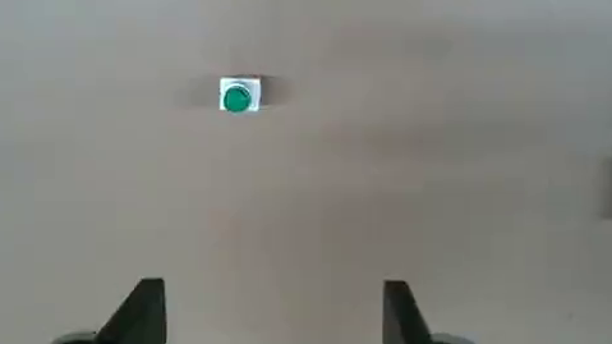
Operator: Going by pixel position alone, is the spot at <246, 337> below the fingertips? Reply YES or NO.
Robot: YES
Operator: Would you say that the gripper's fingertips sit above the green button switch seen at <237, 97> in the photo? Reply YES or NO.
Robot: NO
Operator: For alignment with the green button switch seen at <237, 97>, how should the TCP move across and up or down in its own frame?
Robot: 0.055 metres left; 0.048 metres up
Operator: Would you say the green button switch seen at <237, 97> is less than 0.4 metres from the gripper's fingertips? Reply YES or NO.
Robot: YES
